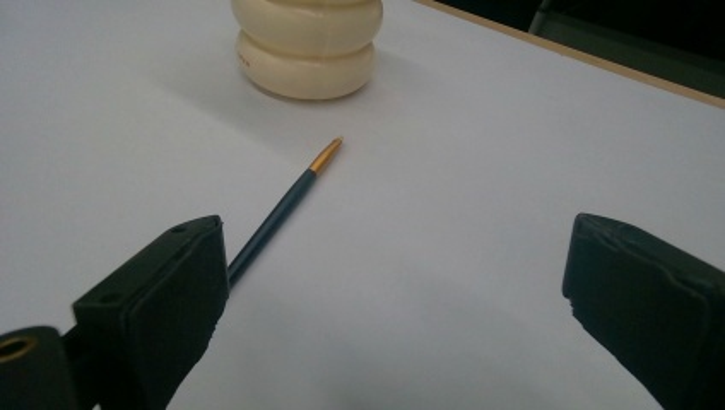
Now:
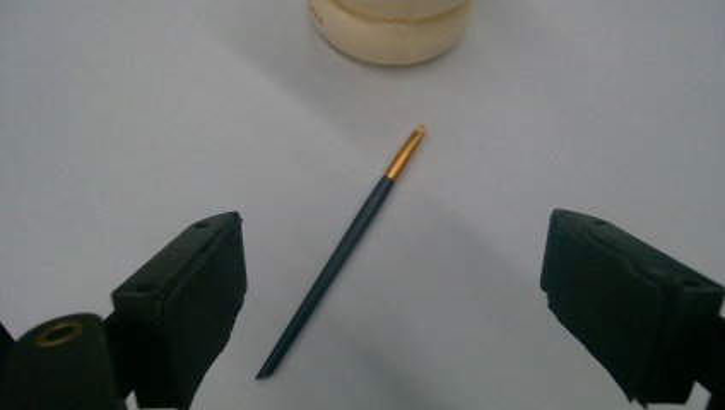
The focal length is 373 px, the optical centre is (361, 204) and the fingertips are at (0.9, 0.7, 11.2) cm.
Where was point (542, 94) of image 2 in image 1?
[443, 120]
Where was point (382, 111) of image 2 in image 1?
[304, 129]
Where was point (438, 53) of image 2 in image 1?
[351, 91]
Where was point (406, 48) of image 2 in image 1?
[320, 82]
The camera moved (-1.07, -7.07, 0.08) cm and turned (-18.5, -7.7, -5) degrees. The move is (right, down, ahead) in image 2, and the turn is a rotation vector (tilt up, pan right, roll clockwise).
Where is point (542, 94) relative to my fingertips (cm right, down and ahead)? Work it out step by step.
Same point in image 1: (443, 120)
Lens distortion: small
Corrected for the turn = (443, 120) rotated by (18.5, 7.7, 5) degrees = (528, -17)
Disparity in y = -17 - 94 = -111 px
Pixels from centre = -17 - 204 = -221 px
Depth = (focal length · move down - pixels from centre · move ahead) / disparity = (373 · (-7.07) - (-221) · 0.08) / (-111) = (-2637.11 - (-17.68)) / (-111) = -2619.43 / (-111) = 23.6 cm
Right of the camera = (x - centre x) · depth / focal length = (542 - 361) · 23.6 / 373 = 11.5 cm
Down from the camera = (y - centre y) · depth / focal length = (94 - 204) · 23.6 / 373 = -7.0 cm
Offset = (right, down, depth) - fingertips = (11.5, -7.0, 23.6) - (0.9, 0.7, 11.2) = (10.6, -7.7, 12.4) cm
Between the fingers? no
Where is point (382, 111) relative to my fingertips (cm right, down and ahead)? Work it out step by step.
Same point in image 1: (304, 129)
Lens distortion: small
Corrected for the turn = (304, 129) rotated by (18.5, 7.7, 5) degrees = (364, -12)
Disparity in y = -12 - 111 = -123 px
Pixels from centre = -12 - 204 = -216 px
Depth = (focal length · move down - pixels from centre · move ahead) / disparity = (373 · (-7.07) - (-216) · 0.08) / (-123) = (-2637.11 - (-17.28)) / (-123) = -2619.83 / (-123) = 21.3 cm
Right of the camera = (x - centre x) · depth / focal length = (382 - 361) · 21.3 / 373 = 1.2 cm
Down from the camera = (y - centre y) · depth / focal length = (111 - 204) · 21.3 / 373 = -5.3 cm
Offset = (right, down, depth) - fingertips = (1.2, -5.3, 21.3) - (0.9, 0.7, 11.2) = (0.3, -6.0, 10.1) cm
Between the fingers? no
